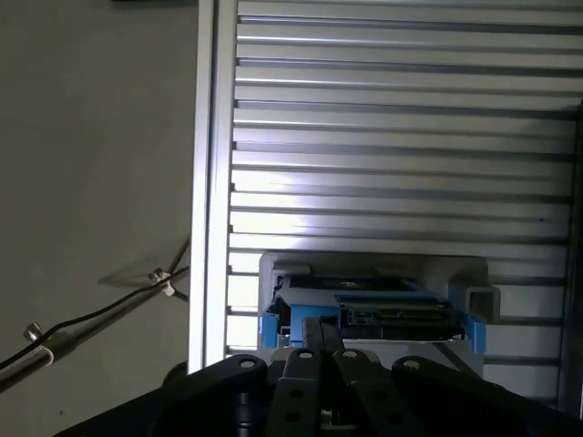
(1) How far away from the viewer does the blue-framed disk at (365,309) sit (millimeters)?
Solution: 196 mm
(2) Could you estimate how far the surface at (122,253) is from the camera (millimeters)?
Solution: 1191 mm
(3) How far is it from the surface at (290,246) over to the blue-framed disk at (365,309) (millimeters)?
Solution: 158 mm
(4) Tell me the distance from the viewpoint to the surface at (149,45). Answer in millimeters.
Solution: 1167 mm
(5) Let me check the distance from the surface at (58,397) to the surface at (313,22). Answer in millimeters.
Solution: 1453 mm
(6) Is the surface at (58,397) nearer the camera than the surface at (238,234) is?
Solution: no
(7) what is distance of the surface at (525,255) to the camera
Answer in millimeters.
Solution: 342 mm
